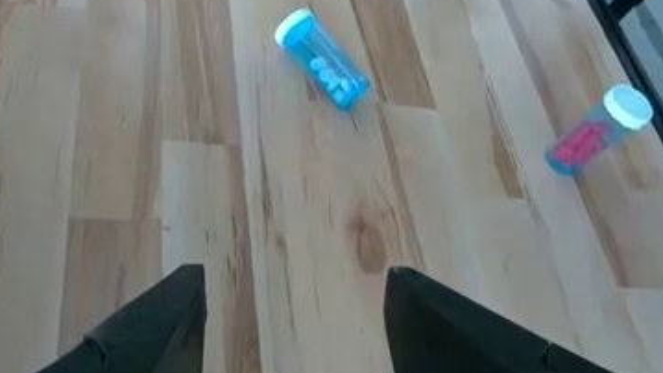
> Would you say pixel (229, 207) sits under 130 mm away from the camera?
No.
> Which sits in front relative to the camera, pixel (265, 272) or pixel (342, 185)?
Pixel (265, 272).
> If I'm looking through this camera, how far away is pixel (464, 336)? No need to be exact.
Roughly 80 mm.
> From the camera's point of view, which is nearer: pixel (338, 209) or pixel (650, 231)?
Pixel (338, 209).
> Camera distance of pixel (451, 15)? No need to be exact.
Roughly 460 mm.
